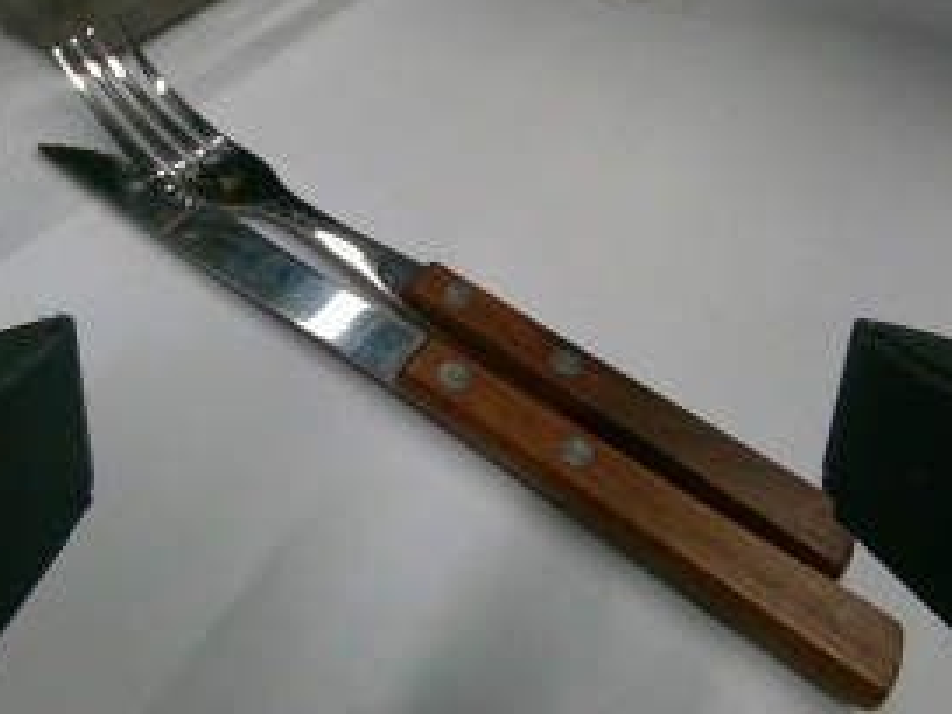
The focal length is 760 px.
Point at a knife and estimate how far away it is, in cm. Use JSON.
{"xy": [824, 631], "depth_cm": 12.7}
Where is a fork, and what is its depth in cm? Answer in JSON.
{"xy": [162, 134], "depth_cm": 19.4}
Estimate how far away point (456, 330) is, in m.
0.162
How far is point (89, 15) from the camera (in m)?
0.200
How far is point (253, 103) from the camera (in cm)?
21.2
